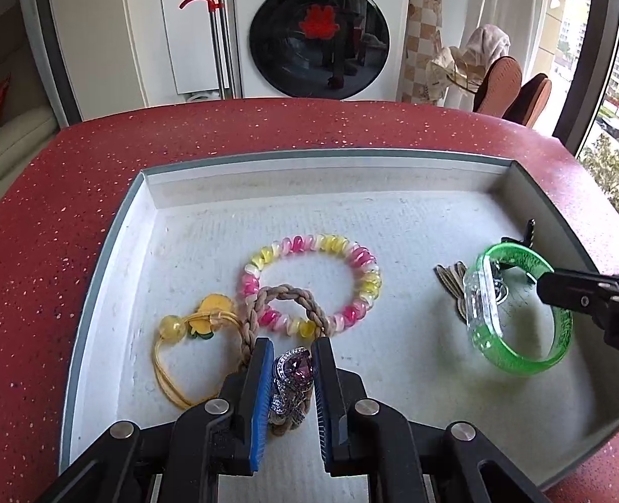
### For this image, determine the depth of the washing machine located at (321, 22). [inches]
33.8 inches.

### Between the purple gem brooch located at (293, 369) and the white tray located at (189, 285), how far is it? [inches]
3.2 inches.

### what depth is the purple gem brooch located at (293, 369) at
[inches]
4.5 inches.

### What is the depth value of the white tray located at (189, 285)? [inches]
6.4 inches.

### Please report the distance between the lens and the spot at pixel (374, 151). [inches]
7.9 inches.

### Judging from the image, how far is the washing machine located at (321, 22) from the spot at pixel (315, 42)? [inches]
3.2 inches.

### How far away does the spot at pixel (547, 135) sit from the point where this was shot? [inches]
13.8 inches.

